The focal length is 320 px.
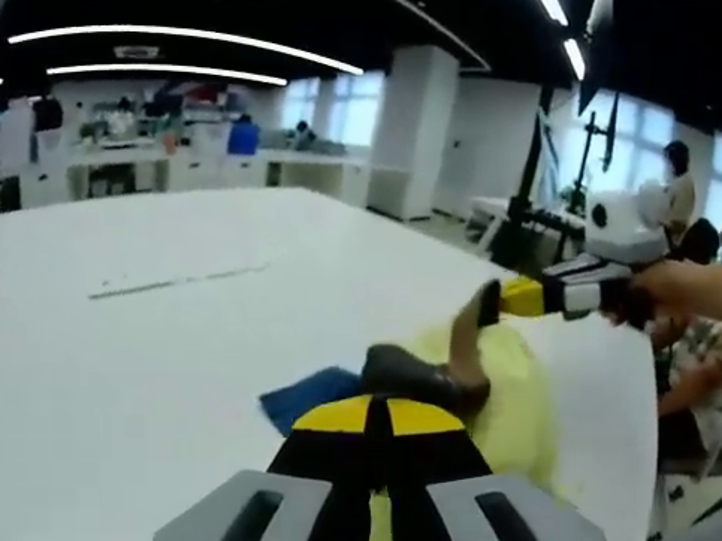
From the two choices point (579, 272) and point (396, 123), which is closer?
point (579, 272)

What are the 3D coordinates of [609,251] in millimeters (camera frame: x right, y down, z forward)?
(224, -16, 223)

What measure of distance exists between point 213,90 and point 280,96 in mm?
1373

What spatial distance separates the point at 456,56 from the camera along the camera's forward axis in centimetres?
360.8

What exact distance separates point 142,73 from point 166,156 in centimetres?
391.6

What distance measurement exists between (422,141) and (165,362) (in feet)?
13.56

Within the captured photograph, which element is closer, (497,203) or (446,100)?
(497,203)

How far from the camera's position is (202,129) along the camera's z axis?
2.02 metres

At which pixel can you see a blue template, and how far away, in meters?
(308, 396), 0.244 meters

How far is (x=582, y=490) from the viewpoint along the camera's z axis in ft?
0.53

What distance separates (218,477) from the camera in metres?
0.16

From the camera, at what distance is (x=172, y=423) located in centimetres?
18.6

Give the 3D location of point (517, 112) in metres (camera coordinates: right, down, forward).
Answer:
(2.191, -2.224, 3.675)

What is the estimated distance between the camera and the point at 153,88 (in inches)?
155.38

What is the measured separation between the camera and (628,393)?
0.27 metres

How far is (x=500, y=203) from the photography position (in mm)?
2054

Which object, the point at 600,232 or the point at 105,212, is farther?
the point at 105,212

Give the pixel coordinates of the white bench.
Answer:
(79, 360)

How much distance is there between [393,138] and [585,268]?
4.20m
